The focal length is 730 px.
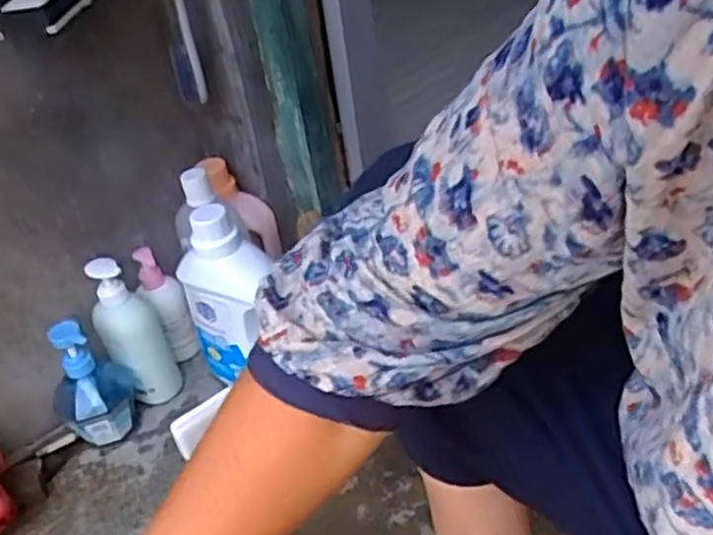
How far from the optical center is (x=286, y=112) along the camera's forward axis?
1.058 metres

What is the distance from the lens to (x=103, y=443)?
0.956 metres

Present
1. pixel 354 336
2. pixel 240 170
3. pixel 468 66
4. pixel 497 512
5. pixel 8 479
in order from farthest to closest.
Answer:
pixel 468 66 → pixel 240 170 → pixel 8 479 → pixel 497 512 → pixel 354 336

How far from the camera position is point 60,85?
880 mm

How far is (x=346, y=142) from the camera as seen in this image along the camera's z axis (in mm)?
1159

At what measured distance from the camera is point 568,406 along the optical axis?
481 millimetres

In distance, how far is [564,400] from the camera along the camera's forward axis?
48.2 centimetres

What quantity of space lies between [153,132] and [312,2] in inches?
11.50

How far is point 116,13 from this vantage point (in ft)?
2.906

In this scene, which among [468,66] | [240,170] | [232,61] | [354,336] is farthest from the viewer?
[468,66]

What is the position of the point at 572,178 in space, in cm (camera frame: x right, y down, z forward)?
(7.8, -3.2, 26.7)

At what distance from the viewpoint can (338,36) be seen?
3.526ft

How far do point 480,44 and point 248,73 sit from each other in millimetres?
538

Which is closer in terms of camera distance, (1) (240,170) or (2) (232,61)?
(2) (232,61)

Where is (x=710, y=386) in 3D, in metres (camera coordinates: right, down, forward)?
(0.113, 0.038, 0.238)

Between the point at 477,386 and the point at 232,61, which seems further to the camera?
the point at 232,61

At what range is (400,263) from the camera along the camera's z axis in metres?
0.315

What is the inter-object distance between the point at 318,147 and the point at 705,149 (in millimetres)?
891

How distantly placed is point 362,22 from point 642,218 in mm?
904

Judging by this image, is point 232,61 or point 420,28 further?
point 420,28

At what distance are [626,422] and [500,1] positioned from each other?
116.2 cm

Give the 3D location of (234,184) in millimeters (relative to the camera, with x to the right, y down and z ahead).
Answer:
(-182, -124, 1076)

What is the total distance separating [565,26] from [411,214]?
96 mm
